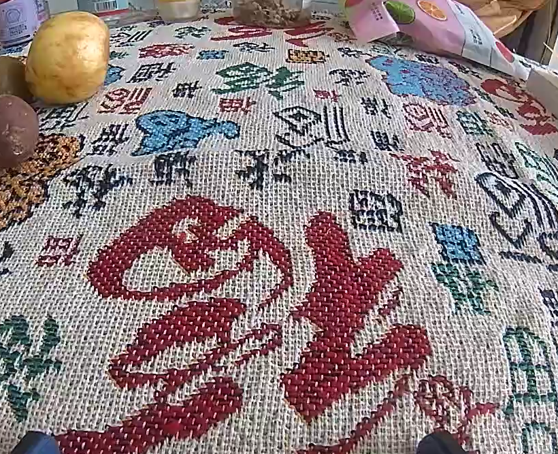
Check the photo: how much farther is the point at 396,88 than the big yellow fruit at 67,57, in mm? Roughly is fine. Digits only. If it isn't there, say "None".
75
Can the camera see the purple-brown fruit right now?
Yes
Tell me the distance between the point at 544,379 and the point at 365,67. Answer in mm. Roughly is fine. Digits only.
263
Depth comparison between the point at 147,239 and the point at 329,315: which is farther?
point at 147,239
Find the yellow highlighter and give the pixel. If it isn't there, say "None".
None
